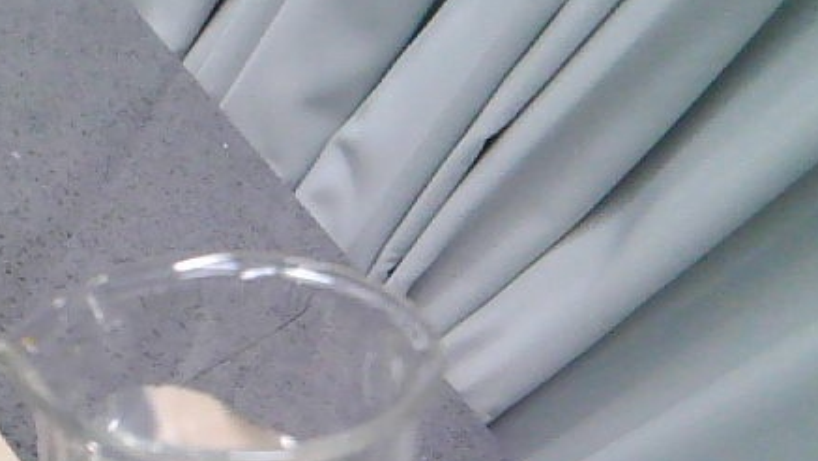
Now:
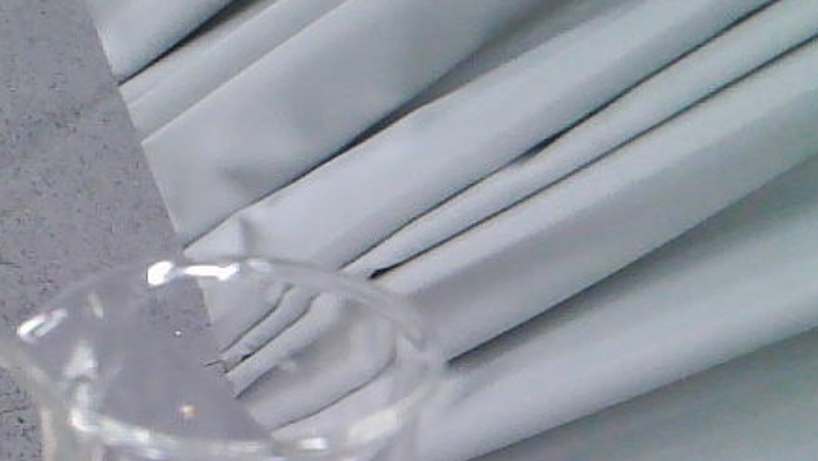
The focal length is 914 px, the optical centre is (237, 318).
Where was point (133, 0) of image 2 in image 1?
out of view
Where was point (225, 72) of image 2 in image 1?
[272, 5]
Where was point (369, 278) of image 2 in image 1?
[480, 152]
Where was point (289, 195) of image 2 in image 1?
[376, 101]
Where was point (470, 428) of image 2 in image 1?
[641, 264]
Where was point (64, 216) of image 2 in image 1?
[164, 201]
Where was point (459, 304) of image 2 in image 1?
[585, 141]
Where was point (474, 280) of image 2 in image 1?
[592, 110]
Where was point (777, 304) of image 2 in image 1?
out of view
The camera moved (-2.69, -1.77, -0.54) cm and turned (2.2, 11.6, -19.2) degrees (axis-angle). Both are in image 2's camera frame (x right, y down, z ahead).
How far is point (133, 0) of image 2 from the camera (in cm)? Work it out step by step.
In image 1: out of view, so can't triangulate
Depth ≈ 64.0 cm
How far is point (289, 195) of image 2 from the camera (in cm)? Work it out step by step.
In image 1: (376, 101)
Lens distortion: small
Without the rotation = (376, 101) rotated by (-2.2, -11.6, 19.2) degrees = (249, 166)
Parallax in x = 249 − 289 = -40 px
Pixels from centre = 249 − 237 = 12 px
Depth = (focal length × move right − pixels from centre × move ahead) ÷ parallax = (914 × (-2.69) − 12 × (-0.54)) ÷ (-40) = (-2458.66 − (-6.48)) ÷ (-40) = -2452.18 ÷ (-40) = 61.3 cm
